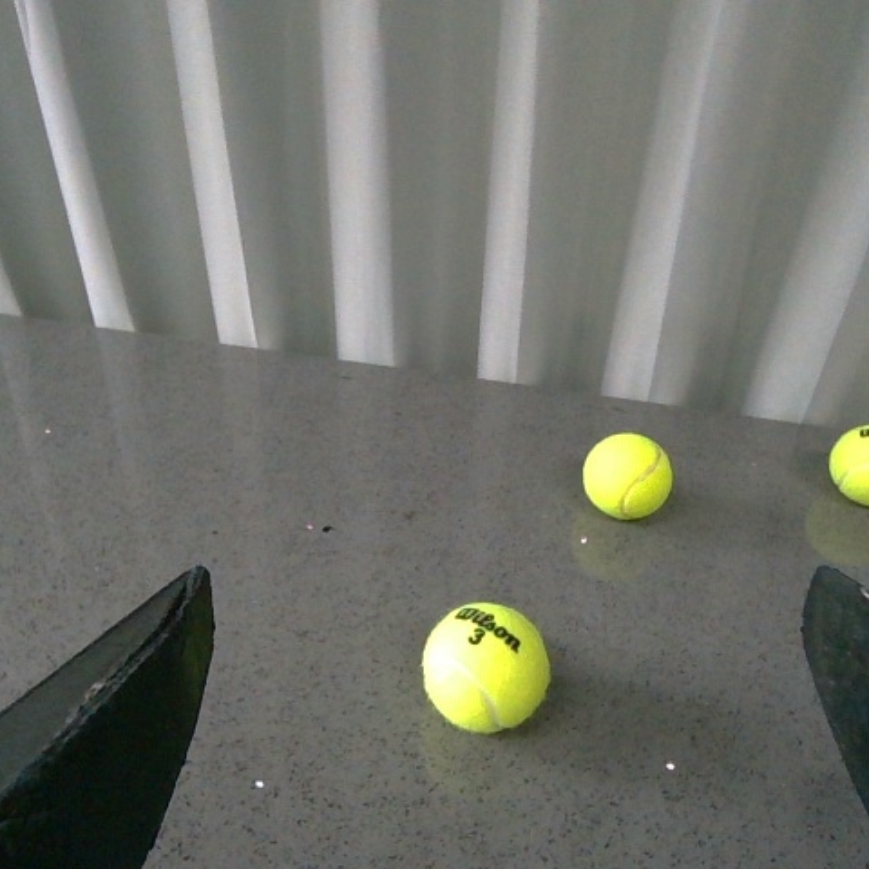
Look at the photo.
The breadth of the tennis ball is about 68 mm.
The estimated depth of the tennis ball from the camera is 361 mm.
